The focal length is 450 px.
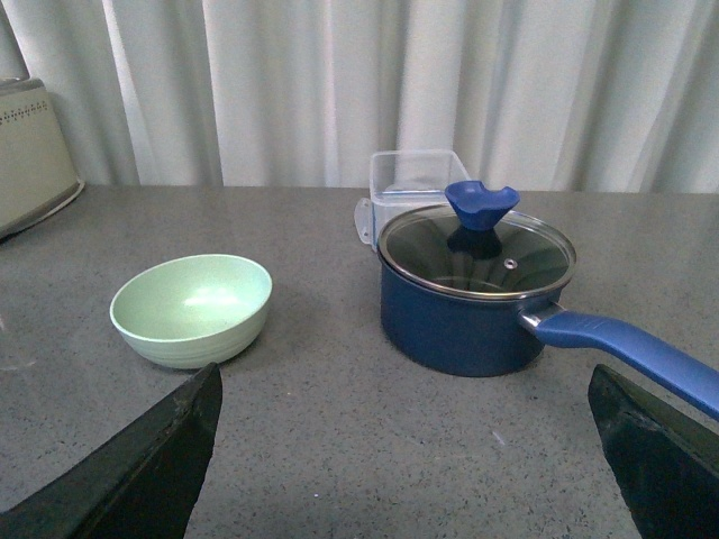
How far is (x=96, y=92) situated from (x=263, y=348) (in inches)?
23.06

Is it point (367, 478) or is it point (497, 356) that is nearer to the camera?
point (367, 478)

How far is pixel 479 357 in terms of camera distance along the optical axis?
0.357 metres

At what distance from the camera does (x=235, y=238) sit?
59.8 centimetres

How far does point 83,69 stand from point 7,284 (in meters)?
0.387

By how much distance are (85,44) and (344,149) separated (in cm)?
42.5

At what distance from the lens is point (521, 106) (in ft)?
2.275

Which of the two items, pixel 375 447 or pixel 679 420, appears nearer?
pixel 679 420

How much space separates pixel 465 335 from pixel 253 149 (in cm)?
54.1

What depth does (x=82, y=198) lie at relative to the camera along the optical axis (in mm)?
722

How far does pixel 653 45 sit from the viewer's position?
652mm

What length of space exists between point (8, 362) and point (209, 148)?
487 mm

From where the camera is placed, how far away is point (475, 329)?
339 mm

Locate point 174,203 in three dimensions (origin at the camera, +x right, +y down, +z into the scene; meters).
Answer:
(-0.293, -0.112, 0.705)

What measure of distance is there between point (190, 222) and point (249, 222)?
0.086 m

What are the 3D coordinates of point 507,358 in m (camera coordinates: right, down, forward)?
(0.119, 0.068, 0.360)

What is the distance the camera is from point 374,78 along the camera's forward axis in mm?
675

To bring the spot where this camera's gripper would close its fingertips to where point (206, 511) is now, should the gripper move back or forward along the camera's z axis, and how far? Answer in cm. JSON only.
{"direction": "forward", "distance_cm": 17.3}

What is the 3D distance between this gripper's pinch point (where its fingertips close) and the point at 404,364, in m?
0.292

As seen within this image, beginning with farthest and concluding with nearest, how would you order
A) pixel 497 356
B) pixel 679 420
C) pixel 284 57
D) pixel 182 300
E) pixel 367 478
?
pixel 284 57 > pixel 182 300 > pixel 497 356 > pixel 367 478 > pixel 679 420

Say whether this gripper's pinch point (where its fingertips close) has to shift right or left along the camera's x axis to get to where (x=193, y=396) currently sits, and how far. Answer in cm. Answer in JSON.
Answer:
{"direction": "left", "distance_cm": 3.9}

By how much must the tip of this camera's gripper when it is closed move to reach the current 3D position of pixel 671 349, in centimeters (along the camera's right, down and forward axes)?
(17.1, 2.1, 15.4)

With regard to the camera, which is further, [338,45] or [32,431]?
[338,45]

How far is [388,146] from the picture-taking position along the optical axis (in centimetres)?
74.7

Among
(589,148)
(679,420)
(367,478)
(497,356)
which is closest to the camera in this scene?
(679,420)

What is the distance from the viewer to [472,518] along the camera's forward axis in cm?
27.0

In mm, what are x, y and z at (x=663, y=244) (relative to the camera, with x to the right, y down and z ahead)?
(402, -41, 588)
